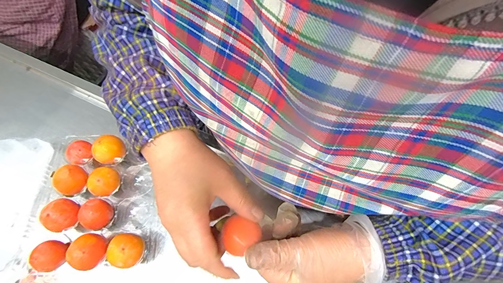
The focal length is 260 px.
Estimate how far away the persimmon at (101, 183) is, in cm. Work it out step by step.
Edge pixels: (86, 181), (121, 181)
Physical size ≈ 4.7 cm
Size in pixels = 121 - 86 = 35 px
Distance from the camera = focal length · physical size / size in pixels = 260 · 4.7 / 35 = 34.9 cm
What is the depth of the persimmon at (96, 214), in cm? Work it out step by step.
Edge pixels: (77, 214), (114, 214)
Physical size ≈ 5.0 cm
Size in pixels = 114 - 77 = 37 px
Distance from the camera = focal length · physical size / size in pixels = 260 · 5.0 / 37 = 35.1 cm
